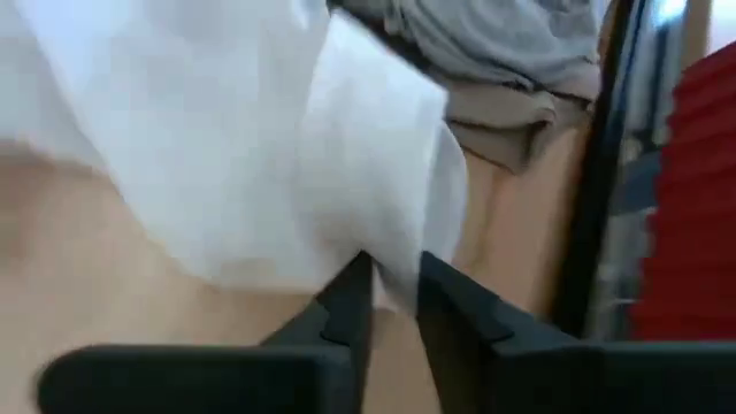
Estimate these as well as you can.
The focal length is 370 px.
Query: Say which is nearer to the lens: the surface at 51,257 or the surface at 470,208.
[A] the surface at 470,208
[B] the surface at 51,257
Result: [B]
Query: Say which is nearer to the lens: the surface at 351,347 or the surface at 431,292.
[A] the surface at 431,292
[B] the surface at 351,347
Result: [B]
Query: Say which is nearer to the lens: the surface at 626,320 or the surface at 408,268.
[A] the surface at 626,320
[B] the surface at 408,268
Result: [B]
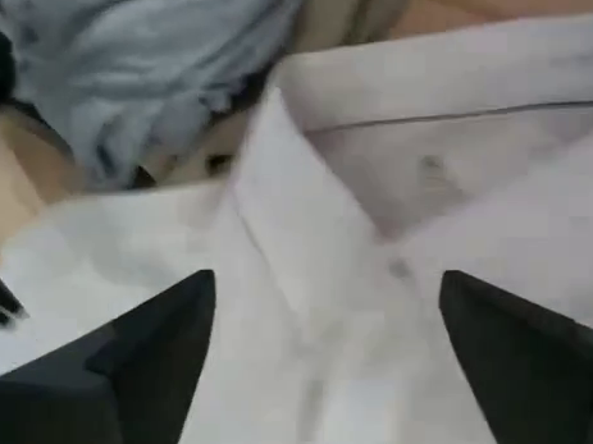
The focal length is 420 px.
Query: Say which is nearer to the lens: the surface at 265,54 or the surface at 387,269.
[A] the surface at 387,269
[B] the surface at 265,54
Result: [A]
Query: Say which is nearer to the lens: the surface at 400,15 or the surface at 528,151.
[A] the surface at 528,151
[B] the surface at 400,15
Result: [A]
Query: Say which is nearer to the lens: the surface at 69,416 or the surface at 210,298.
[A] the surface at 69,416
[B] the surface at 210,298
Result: [A]
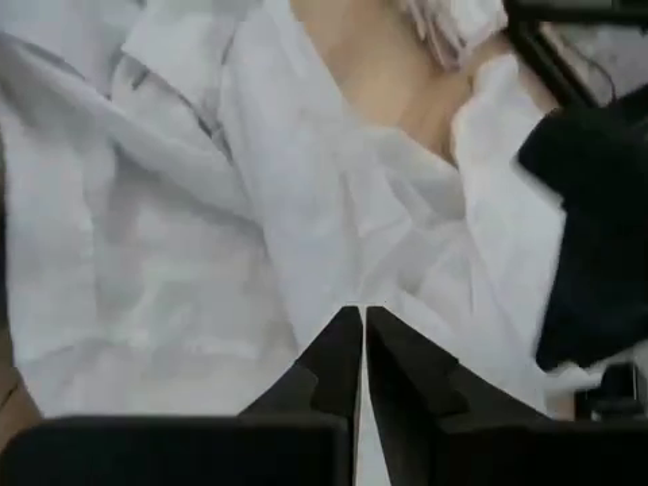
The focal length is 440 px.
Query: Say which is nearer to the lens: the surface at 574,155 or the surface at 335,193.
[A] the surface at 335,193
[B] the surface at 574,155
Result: [B]
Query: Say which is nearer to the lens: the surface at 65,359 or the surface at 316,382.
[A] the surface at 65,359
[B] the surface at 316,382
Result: [B]
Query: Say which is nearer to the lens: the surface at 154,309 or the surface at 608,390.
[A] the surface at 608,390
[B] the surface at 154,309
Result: [B]
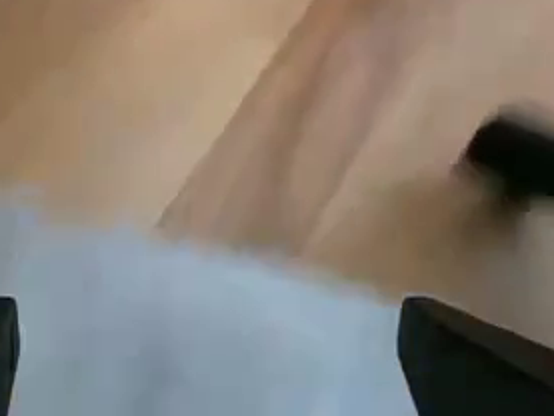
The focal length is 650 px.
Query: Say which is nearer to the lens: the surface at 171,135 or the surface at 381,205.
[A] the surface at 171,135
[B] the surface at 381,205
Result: [A]
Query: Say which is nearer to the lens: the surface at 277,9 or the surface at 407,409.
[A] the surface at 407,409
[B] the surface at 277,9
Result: [A]
